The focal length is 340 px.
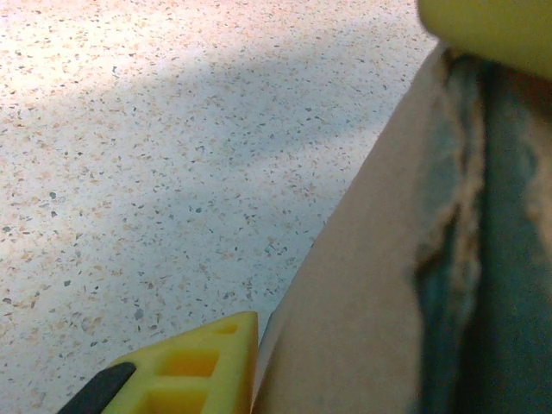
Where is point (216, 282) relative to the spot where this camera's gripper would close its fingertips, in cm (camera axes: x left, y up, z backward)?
(3.2, -0.5, -8.2)

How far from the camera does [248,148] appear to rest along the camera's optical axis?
0.218 meters

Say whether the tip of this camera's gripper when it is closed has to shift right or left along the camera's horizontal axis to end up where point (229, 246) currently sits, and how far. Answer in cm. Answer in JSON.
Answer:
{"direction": "left", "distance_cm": 2.7}

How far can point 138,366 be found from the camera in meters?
0.062

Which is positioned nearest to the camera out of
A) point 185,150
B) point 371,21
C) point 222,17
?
point 185,150

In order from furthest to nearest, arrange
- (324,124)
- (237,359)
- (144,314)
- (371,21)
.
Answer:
(371,21) → (324,124) → (144,314) → (237,359)

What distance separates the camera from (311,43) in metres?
0.278

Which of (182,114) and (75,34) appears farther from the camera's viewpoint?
(75,34)

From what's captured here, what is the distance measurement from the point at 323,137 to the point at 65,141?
0.536 feet

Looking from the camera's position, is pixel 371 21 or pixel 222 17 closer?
pixel 222 17

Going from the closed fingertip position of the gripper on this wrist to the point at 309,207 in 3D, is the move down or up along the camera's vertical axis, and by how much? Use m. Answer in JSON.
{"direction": "up", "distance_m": 0.034}

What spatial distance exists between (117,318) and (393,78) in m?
0.259

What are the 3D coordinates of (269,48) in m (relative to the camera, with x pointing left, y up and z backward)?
(0.005, 0.126, -0.267)

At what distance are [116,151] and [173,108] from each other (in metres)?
0.048

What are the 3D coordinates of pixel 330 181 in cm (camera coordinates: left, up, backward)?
(-3.5, 1.6, -21.5)

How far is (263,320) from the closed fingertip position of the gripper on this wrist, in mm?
80

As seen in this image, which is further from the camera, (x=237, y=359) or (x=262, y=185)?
(x=262, y=185)

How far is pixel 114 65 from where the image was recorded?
235 mm

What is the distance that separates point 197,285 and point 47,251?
0.258 ft

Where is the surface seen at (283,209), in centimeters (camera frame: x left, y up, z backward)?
(-0.4, -0.2, -20.1)

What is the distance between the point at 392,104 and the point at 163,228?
0.191 m

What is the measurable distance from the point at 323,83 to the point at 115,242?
185mm

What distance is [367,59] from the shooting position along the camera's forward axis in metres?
0.279

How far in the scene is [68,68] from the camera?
227 mm

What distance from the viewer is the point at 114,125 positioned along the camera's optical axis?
21.1 centimetres

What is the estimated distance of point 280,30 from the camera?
0.279 meters

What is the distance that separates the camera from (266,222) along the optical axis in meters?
0.195
